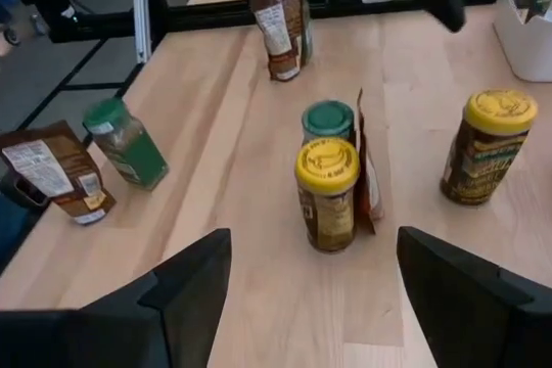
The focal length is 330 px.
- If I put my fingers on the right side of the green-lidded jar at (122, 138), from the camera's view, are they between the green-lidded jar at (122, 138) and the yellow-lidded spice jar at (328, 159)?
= yes
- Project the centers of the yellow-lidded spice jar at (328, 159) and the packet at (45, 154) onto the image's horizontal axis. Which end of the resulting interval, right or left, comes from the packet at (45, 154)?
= left
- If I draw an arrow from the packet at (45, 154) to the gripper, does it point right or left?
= right
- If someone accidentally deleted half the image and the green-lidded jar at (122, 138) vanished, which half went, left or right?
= left
